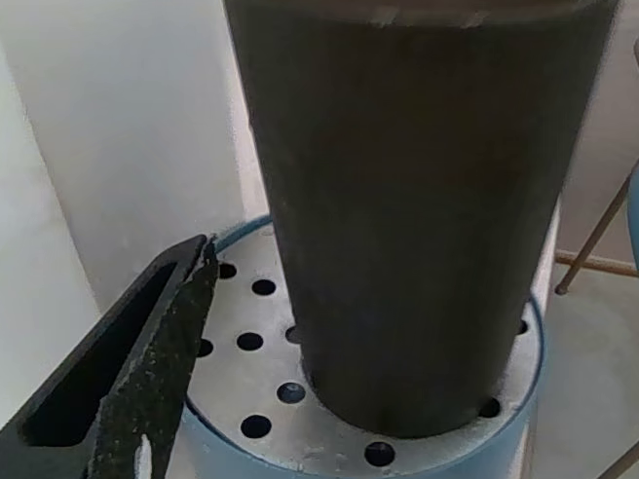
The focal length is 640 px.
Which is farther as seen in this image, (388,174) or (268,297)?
(268,297)

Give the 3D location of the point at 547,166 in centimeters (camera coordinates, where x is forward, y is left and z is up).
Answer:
(13.3, -4.9, 1.6)

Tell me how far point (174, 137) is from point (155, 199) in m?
0.021

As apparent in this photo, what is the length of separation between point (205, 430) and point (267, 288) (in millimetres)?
67

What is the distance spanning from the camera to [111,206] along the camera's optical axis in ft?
0.625

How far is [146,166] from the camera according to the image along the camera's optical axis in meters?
0.200

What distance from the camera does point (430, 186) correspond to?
12.8cm

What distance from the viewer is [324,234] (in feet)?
0.479

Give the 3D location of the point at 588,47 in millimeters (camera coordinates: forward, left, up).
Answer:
(117, -51, 36)

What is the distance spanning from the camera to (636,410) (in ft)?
3.599

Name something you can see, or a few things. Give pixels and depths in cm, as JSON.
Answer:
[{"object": "cup", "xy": [411, 197], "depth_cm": 13.0}]

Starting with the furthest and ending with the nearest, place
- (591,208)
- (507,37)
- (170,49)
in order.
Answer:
1. (591,208)
2. (170,49)
3. (507,37)

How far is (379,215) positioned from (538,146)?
3.6 centimetres

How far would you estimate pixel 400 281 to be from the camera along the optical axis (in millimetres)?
146

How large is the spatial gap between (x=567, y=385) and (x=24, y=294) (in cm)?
114.8

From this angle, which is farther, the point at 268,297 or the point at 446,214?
the point at 268,297

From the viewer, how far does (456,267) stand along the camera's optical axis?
0.143m

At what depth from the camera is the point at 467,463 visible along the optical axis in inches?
6.93
